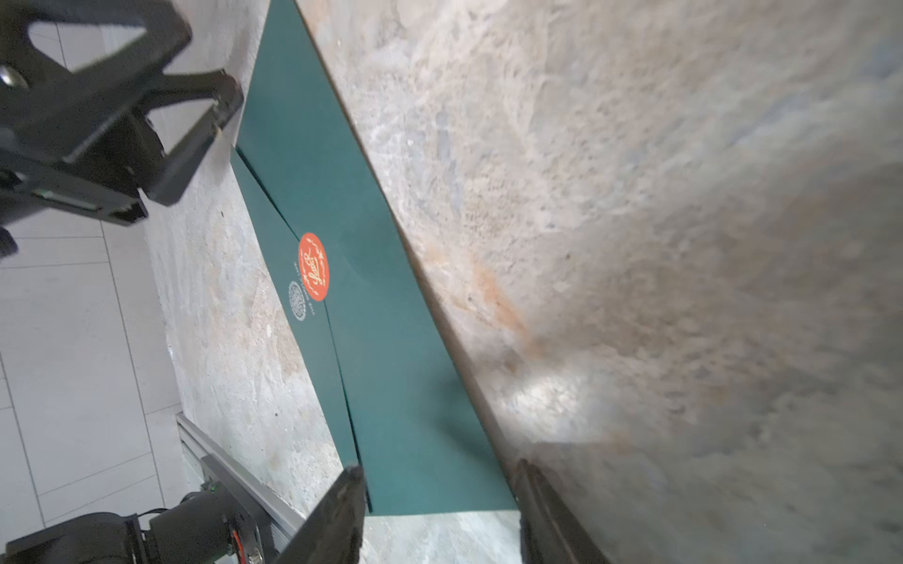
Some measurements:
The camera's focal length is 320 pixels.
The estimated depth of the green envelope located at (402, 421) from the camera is 13.0 centimetres.
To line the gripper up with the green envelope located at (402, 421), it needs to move 1.5 centimetres to the left.
